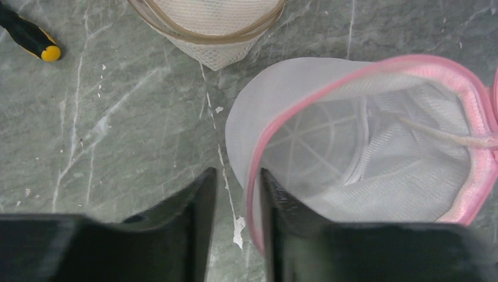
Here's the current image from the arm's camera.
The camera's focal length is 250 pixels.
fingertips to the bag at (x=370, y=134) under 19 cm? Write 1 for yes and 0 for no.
1
